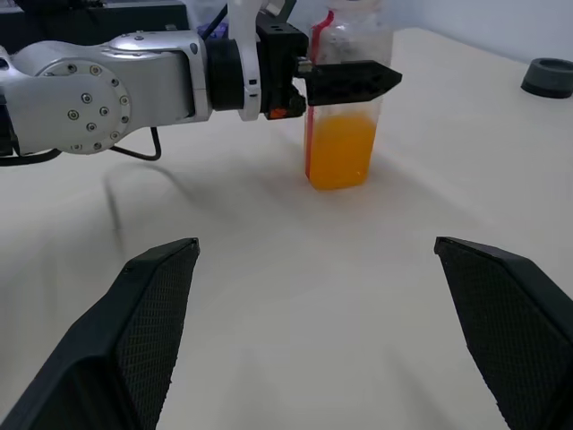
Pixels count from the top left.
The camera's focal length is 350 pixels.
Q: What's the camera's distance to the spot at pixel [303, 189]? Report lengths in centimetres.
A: 32.6
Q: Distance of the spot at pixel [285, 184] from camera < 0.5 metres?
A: yep
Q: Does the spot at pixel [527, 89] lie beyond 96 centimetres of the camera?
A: nope
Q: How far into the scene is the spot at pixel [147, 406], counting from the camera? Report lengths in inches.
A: 2.6
